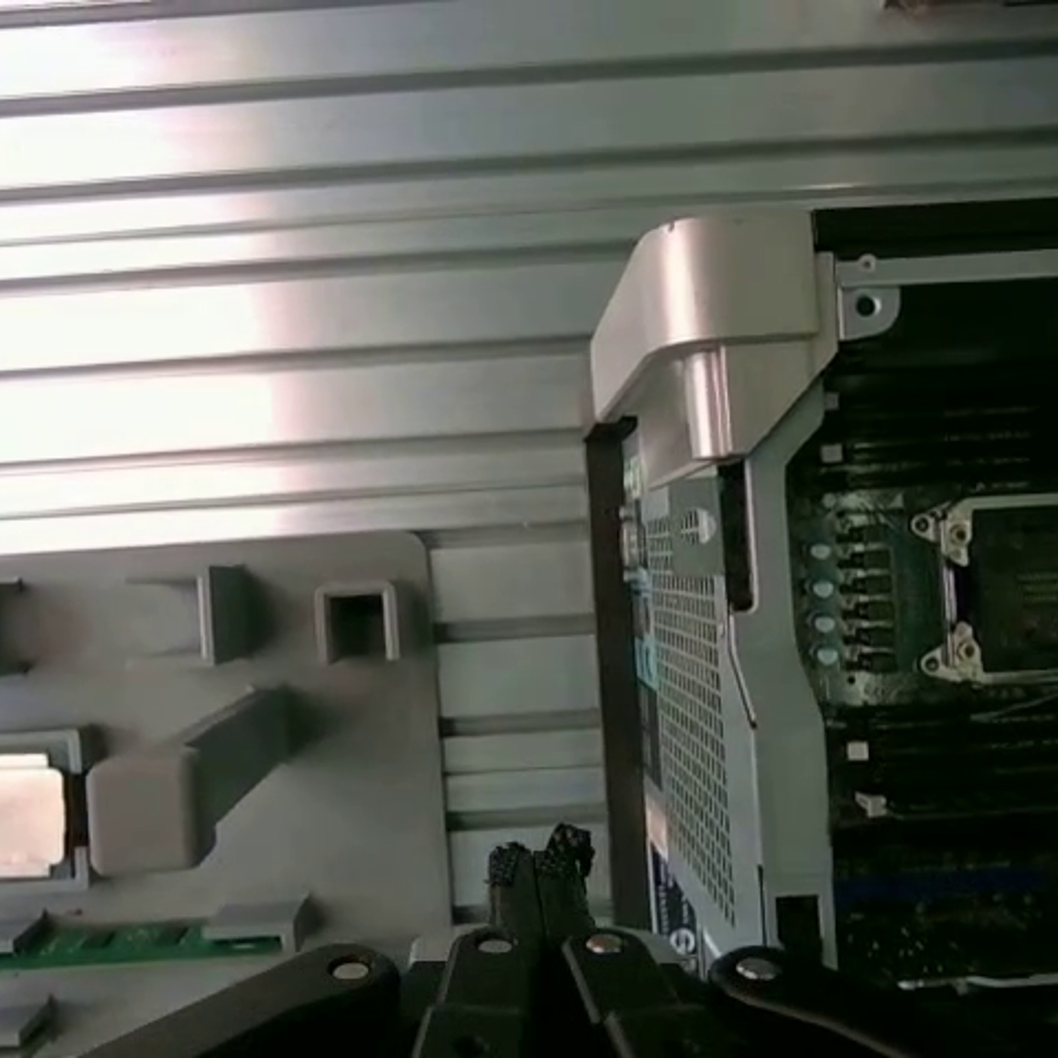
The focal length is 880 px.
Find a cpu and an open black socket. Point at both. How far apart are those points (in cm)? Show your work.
Cpu: at (12, 810), depth: about 34.8 cm
Open black socket: at (1039, 583), depth: about 34.7 cm
Difference across the image: about 42.2 cm
Depth difference = 34.8 - 34.7 = 0.1 cm
Distance = sqrt(difference across the image^2 + depth difference^2) = sqrt(42.2^2 + 0.1^2) = 42.2 cm
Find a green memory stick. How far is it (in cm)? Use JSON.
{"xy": [111, 946], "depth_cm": 34.3}
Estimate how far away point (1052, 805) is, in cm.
31.8
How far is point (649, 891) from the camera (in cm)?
35.0
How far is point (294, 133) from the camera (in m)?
0.375
